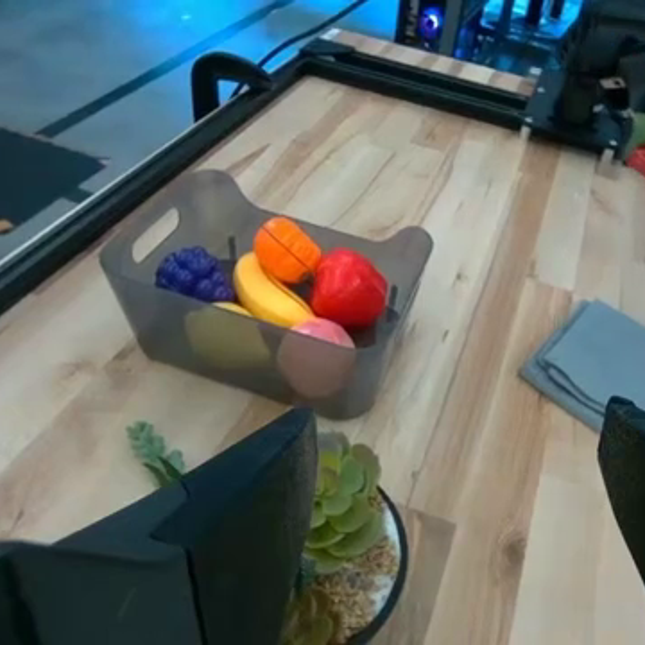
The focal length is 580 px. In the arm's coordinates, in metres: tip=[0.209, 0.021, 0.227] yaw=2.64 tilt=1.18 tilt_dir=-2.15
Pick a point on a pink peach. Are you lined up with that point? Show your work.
Pink peach: at (314, 352)
Where the gripper would land if lowered vertically: below the picture
Offset right in the picture ≈ -0.035 m
Offset up in the picture ≈ 0.182 m
Picture right, in the arm's axes = (cos(yaw), sin(yaw)) = (cos(2.64), sin(2.64)) = (-0.877, 0.481)
Picture up, in the arm's axes = (-sin(yaw), cos(yaw)) = (-0.481, -0.877)
Move = offset right · picture right + offset up · picture up = -0.035 · (-0.877, 0.481) + 0.182 · (-0.481, -0.877) = (-0.057, -0.176) m
Goal = tip + move = (0.209, 0.021) + (-0.057, -0.176) = (0.152, -0.155) m
Distance to move = √((-0.057)² + (-0.176)²) = 0.185 m
Lined up (within 0.02 m)? 0.185 ≥ 0.02, so no
